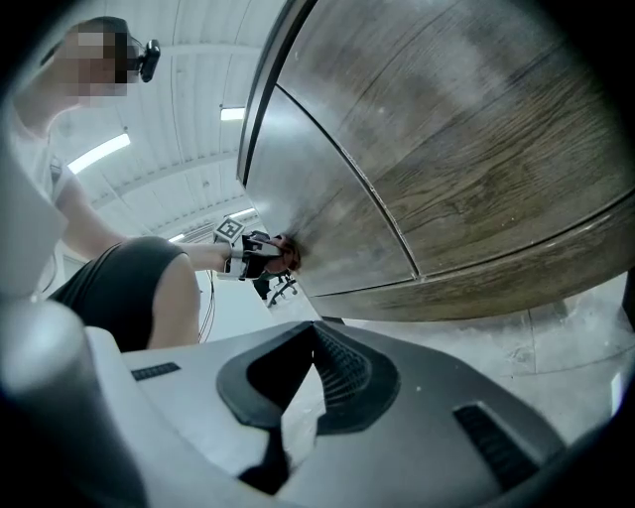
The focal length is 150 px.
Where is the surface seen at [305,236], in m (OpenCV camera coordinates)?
(-0.029, -0.034, 0.366)

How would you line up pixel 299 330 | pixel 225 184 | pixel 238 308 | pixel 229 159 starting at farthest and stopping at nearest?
pixel 225 184 > pixel 229 159 > pixel 238 308 > pixel 299 330

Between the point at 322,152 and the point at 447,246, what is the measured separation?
233 millimetres

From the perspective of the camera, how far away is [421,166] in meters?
0.139

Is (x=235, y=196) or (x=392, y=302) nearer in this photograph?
(x=392, y=302)

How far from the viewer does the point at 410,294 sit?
218 mm

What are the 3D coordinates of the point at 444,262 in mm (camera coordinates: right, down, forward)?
(168, 16, 161)

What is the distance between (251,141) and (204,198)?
12.805 feet

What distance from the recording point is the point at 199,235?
3826 millimetres

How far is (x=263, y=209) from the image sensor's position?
1.537 ft

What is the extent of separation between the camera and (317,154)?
23.3 cm

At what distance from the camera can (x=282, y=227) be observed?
1.406ft

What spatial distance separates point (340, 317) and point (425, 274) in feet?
0.937

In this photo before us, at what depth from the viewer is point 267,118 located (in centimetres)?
27.3

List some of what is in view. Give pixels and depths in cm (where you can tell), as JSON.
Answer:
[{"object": "cabinet doors", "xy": [477, 148]}, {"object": "far-off cloth", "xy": [291, 255], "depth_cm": 41.6}]

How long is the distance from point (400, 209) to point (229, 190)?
4.329 m

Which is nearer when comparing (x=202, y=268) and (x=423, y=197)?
(x=423, y=197)

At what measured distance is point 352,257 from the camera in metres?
0.282
